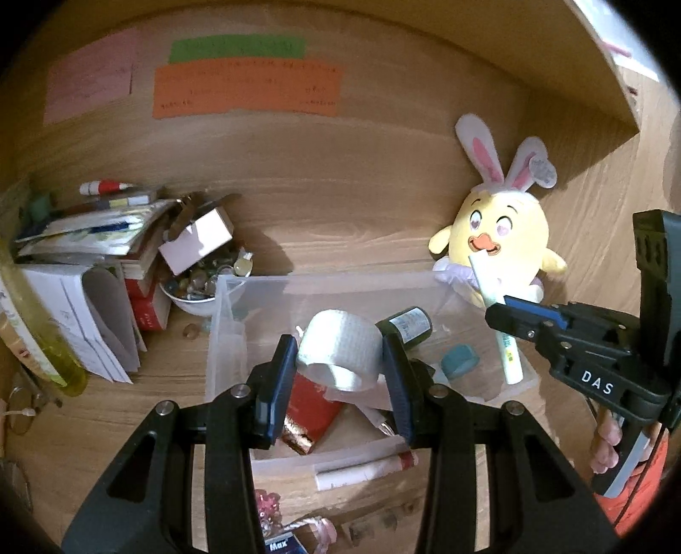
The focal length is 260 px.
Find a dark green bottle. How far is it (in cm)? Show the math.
Position in the image: (406, 326)
Endpoints: (398, 312), (415, 346)
Span in the image = sqrt((415 - 398)^2 + (346 - 312)^2) = 38 px
True span ≈ 3.8 cm
Distance = focal length * true span / span in the image = 260 * 3.8 / 38 = 26.0 cm
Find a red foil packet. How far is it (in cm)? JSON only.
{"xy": [310, 409], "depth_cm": 18.2}
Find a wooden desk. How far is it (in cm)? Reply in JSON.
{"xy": [170, 366], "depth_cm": 21.3}
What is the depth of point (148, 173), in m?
0.22
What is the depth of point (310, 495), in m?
0.15
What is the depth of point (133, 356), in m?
0.19
